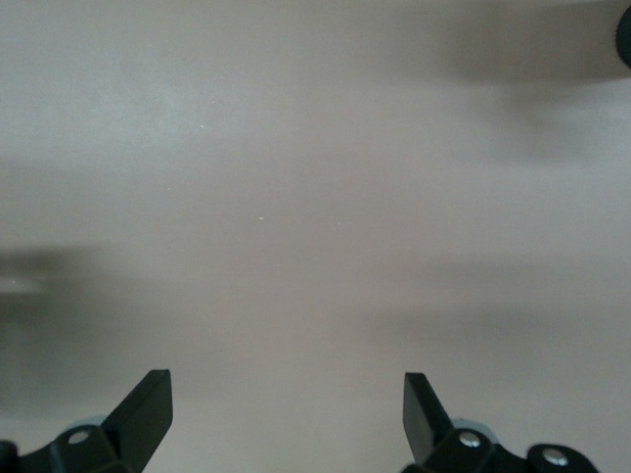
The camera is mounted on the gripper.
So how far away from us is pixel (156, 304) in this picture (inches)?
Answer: I'd say 22 in.
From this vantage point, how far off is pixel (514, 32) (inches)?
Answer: 20 in.
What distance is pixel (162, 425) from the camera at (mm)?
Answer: Roughly 142 mm.
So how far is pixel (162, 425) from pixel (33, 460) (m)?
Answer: It's about 0.04 m.
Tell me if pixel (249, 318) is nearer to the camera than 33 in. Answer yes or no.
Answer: yes
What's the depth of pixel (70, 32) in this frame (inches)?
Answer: About 20 in.
